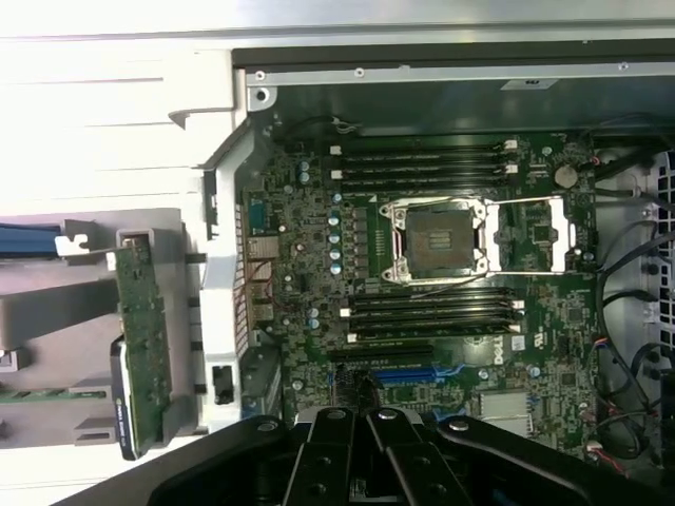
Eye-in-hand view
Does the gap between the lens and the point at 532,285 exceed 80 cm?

no

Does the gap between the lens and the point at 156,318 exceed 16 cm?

yes

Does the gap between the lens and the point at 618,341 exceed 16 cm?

yes

